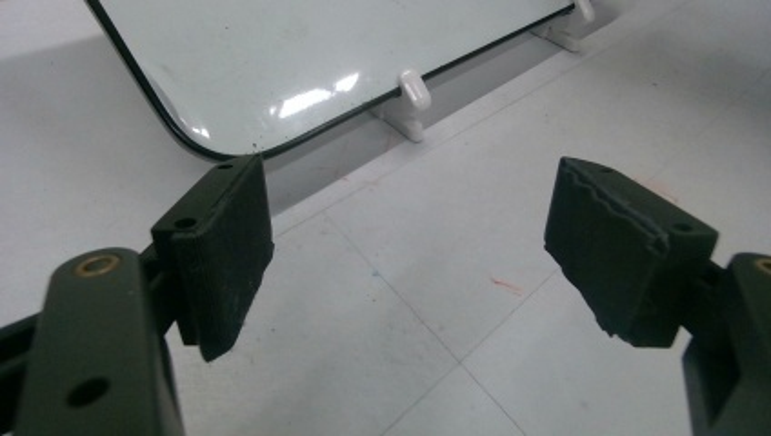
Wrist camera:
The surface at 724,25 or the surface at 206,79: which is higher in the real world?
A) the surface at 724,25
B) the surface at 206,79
B)
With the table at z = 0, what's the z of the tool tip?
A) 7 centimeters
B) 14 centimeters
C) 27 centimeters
A)
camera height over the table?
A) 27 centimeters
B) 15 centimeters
B)
